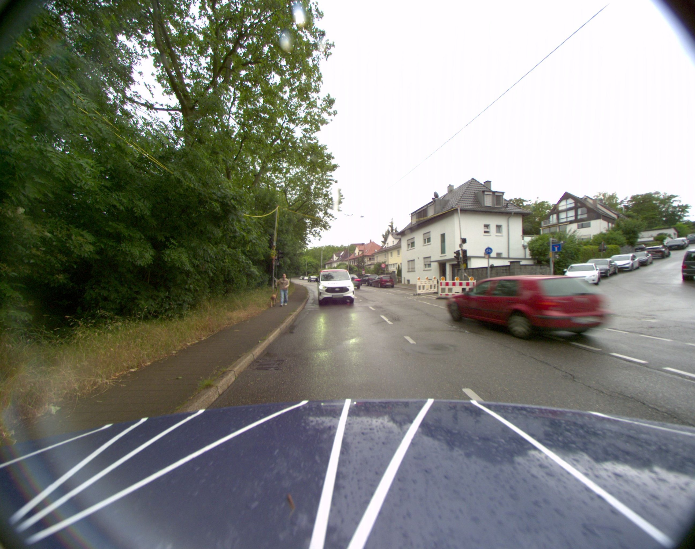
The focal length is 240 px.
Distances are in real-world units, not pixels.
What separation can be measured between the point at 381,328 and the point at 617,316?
508 centimetres

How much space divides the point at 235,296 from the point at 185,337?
4.80m

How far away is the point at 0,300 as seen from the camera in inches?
132

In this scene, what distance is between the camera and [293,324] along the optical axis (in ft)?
28.2

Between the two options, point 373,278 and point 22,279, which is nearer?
point 22,279

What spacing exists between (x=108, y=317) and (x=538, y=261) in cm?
2774

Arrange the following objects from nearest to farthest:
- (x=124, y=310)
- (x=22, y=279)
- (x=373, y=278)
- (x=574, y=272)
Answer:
(x=22, y=279) < (x=124, y=310) < (x=574, y=272) < (x=373, y=278)

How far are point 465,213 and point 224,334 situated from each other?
24186mm

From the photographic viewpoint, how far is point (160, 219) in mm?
5601

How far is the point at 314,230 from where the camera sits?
30.2m

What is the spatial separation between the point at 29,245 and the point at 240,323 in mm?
5002

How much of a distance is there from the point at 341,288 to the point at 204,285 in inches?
244

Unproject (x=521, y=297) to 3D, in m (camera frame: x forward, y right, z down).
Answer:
(5.45, 3.86, 0.45)

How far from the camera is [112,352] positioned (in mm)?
3629

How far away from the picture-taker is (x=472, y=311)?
7079 mm

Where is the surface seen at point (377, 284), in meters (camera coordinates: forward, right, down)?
(29.51, 3.52, 0.85)

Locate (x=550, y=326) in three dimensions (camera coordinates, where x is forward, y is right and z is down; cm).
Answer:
(487, 402, 98)

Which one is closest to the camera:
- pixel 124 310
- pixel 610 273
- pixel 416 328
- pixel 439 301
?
pixel 124 310

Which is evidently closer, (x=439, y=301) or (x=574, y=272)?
(x=439, y=301)

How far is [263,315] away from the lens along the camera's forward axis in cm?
960

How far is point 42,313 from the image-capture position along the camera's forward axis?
5839mm

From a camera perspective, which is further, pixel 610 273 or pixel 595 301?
pixel 610 273

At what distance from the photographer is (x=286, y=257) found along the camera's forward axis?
21.2 meters
